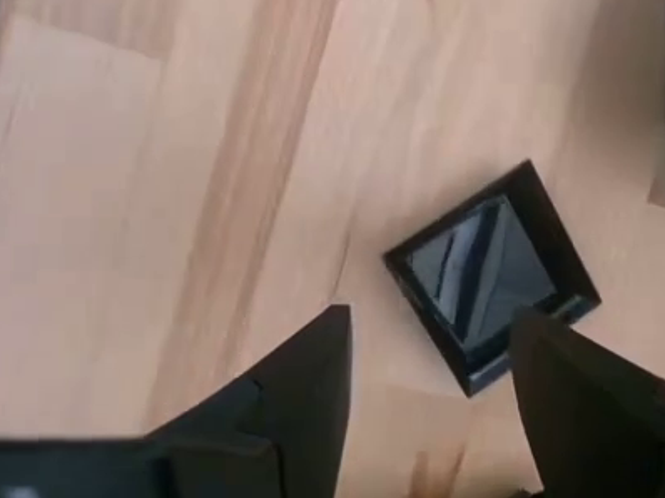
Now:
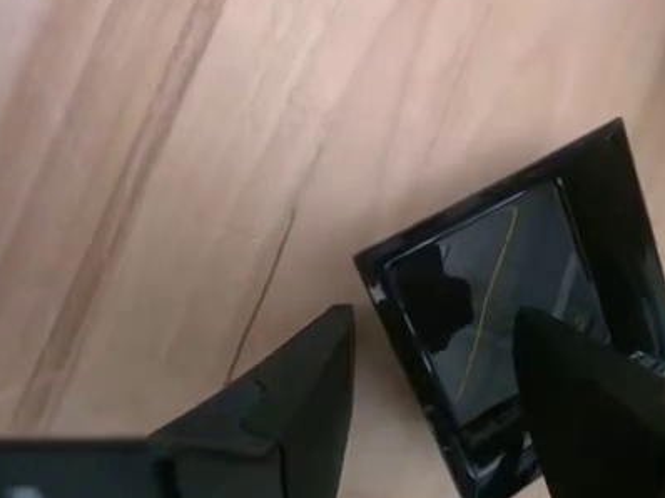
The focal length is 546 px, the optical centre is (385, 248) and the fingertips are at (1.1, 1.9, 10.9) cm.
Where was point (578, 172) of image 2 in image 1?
[515, 191]
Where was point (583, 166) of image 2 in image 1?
[516, 188]
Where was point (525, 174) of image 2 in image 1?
[480, 195]
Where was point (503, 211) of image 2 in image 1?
[476, 214]
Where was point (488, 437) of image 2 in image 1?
[480, 355]
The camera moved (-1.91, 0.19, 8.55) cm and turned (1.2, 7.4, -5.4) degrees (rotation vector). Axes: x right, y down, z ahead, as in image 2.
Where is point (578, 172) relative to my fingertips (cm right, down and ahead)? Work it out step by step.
In image 1: (515, 191)
Lens distortion: small
With the camera's turn undone = (515, 191) rotated by (-1.2, -7.4, 5.4) degrees = (446, 213)
Shift in x = 446 - 578 = -132 px
Pixels from centre = 446 - 385 = 61 px
Depth = (focal length * move right - pixels from centre * move ahead) / shift = (546 * (-1.91) - 61 * 8.55) / (-132) = (-1042.86 - 521.55) / (-132) = -1564.41 / (-132) = 11.9 cm
Right of the camera = (x - centre x) * depth / focal length = (578 - 385) * 11.9 / 546 = 4.2 cm
Down from the camera = (y - centre y) * depth / focal length = (172 - 248) * 11.9 / 546 = -1.7 cm
Offset = (right, down, depth) - fingertips = (4.2, -1.7, 11.9) - (1.1, 1.9, 10.9) = (3.1, -3.6, 1.0) cm
Is that point where the fingertips would close? no
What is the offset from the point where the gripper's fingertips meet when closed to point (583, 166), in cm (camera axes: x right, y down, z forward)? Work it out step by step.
In image 1: (516, 188)
Lens distortion: small
With the camera's turn undone = (516, 188) rotated by (-1.2, -7.4, 5.4) degrees = (448, 210)
Shift in x = 448 - 583 = -135 px
Pixels from centre = 448 - 385 = 63 px
Depth = (focal length * move right - pixels from centre * move ahead) / shift = (546 * (-1.91) - 63 * 8.55) / (-135) = (-1042.86 - 538.65) / (-135) = -1581.51 / (-135) = 11.7 cm
Right of the camera = (x - centre x) * depth / focal length = (583 - 385) * 11.7 / 546 = 4.2 cm
Down from the camera = (y - centre y) * depth / focal length = (166 - 248) * 11.7 / 546 = -1.8 cm
Offset = (right, down, depth) - fingertips = (4.2, -1.8, 11.7) - (1.1, 1.9, 10.9) = (3.1, -3.7, 0.8) cm
Is that point where the fingertips would close? no
